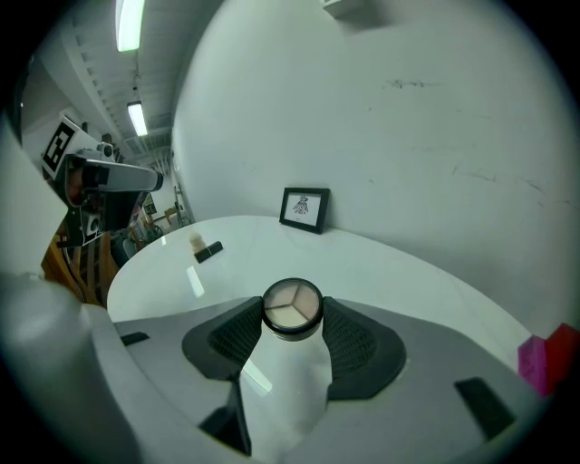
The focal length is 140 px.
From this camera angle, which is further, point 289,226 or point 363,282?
point 289,226

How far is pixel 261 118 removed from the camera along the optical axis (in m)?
0.376

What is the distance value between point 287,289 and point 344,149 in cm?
29.8

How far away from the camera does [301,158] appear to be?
34.4 cm

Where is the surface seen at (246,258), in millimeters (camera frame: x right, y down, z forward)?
(-95, 58, 290)

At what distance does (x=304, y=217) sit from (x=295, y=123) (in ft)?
0.842

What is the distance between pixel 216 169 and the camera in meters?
0.793

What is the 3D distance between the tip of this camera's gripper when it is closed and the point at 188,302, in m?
0.199

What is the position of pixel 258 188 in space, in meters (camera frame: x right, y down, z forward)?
(-0.129, -0.176, 0.533)

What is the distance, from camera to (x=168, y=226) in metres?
3.446

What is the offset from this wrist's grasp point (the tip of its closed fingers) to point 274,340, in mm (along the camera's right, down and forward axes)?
(-12, 71, 26)

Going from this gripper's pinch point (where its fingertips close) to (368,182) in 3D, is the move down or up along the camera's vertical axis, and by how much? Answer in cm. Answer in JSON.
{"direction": "up", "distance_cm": 15.6}

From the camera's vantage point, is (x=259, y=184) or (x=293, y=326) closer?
(x=293, y=326)

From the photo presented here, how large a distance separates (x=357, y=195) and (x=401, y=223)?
0.109 metres

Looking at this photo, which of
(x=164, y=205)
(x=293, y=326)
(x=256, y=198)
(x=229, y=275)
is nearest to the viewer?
(x=293, y=326)

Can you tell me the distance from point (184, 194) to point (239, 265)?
3.188 metres

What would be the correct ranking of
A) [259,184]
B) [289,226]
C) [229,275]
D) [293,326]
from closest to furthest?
[293,326], [229,275], [289,226], [259,184]

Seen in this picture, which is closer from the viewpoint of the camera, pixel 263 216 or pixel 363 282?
pixel 363 282

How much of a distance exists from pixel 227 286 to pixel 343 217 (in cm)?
29.6

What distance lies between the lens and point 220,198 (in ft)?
2.925

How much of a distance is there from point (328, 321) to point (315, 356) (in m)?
0.068

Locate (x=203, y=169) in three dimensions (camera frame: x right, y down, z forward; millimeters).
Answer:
(-734, -535, 981)

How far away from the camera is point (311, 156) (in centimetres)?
32.1

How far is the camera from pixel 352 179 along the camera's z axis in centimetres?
27.5

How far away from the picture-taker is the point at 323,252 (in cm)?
27.6

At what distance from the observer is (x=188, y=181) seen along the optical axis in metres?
1.652

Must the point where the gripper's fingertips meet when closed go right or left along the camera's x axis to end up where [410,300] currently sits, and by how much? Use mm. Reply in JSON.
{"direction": "right", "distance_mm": 176}
